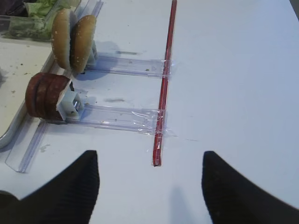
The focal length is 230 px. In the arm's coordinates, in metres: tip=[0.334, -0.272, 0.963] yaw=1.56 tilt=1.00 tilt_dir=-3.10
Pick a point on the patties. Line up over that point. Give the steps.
Patties: pixel (44, 95)
Spot straight below the gripper: (160, 221)
Offset right in the image ≈ -0.142 m
Offset up in the image ≈ 0.134 m
Image right, in the arm's axes = (cos(yaw), sin(yaw)) = (cos(1.56), sin(1.56)) = (0.011, 1.000)
Image up, in the arm's axes = (-sin(yaw), cos(yaw)) = (-1.000, 0.011)
Move = offset right * image right + offset up * image up = -0.142 * (0.011, 1.000) + 0.134 * (-1.000, 0.011) = (-0.136, -0.141) m
Goal = tip + move = (0.334, -0.272) + (-0.136, -0.141) = (0.198, -0.413) m
Length of the move = sqrt((-0.136)^2 + (-0.141)^2) = 0.196 m
Lined up to begin with (within 0.02 m)? 0.196 >= 0.02, so no
